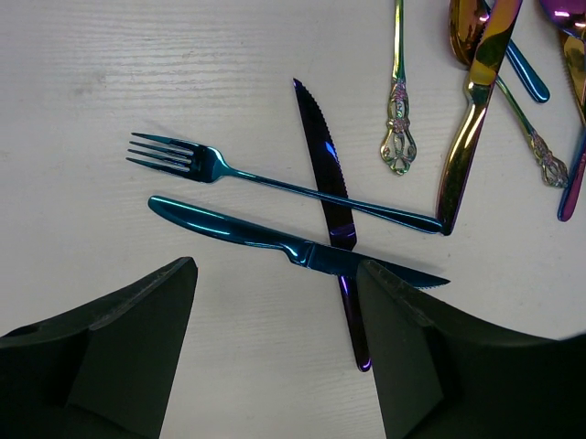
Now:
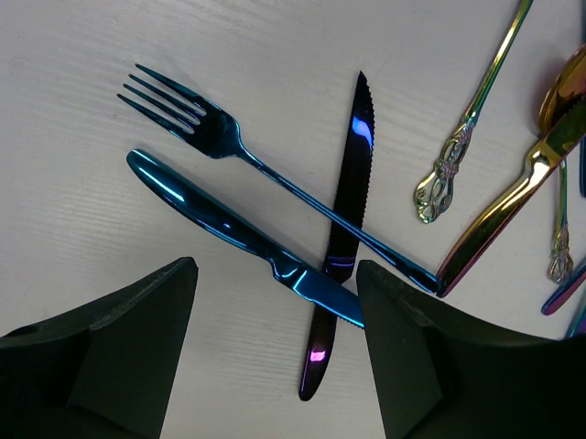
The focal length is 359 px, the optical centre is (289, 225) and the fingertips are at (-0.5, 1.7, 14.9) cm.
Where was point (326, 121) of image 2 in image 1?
[283, 125]
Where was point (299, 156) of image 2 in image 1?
[274, 159]
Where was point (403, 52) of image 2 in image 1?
[321, 52]
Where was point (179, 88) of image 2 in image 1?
[167, 140]
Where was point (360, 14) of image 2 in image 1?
[277, 39]
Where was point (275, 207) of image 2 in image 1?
[271, 205]
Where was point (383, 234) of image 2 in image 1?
[369, 196]
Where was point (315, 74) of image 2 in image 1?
[261, 94]
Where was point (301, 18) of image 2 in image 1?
[236, 60]
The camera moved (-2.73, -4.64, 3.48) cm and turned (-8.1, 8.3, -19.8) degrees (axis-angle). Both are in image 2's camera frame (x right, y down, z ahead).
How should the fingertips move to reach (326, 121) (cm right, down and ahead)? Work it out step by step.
In image 1: (283, 125)
Lens distortion: small
Without the rotation = (283, 125) rotated by (8.1, -8.3, 19.8) degrees = (275, 63)
Parallax in y = 63 - 121 = -58 px
Pixels from centre = 63 - 225 = -162 px
Depth = (focal length * move down - pixels from centre * move ahead) / parallax = (359 * (-4.64) - (-162) * 3.48) / (-58) = (-1665.76 - (-563.76)) / (-58) = -1102 / (-58) = 19.0 cm
Right of the camera = (x - centre x) * depth / focal length = (326 - 289) * 19.0 / 359 = 2.0 cm
Down from the camera = (y - centre y) * depth / focal length = (121 - 225) * 19.0 / 359 = -5.5 cm
From the fingertips = (right, down, depth) - fingertips = (2.0, -5.5, 19.0) - (-0.5, 1.7, 14.9) = (2.5, -7.2, 4.1) cm
Between the fingers? no
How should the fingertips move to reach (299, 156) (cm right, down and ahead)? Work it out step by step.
In image 1: (274, 159)
Lens distortion: small
Without the rotation = (274, 159) rotated by (8.1, -8.3, 19.8) degrees = (254, 94)
Parallax in y = 94 - 156 = -62 px
Pixels from centre = 94 - 225 = -131 px
Depth = (focal length * move down - pixels from centre * move ahead) / parallax = (359 * (-4.64) - (-131) * 3.48) / (-62) = (-1665.76 - (-455.88)) / (-62) = -1209.88 / (-62) = 19.5 cm
Right of the camera = (x - centre x) * depth / focal length = (299 - 289) * 19.5 / 359 = 0.5 cm
Down from the camera = (y - centre y) * depth / focal length = (156 - 225) * 19.5 / 359 = -3.7 cm
From the fingertips = (right, down, depth) - fingertips = (0.5, -3.7, 19.5) - (-0.5, 1.7, 14.9) = (1.0, -5.4, 4.6) cm
Between the fingers? no
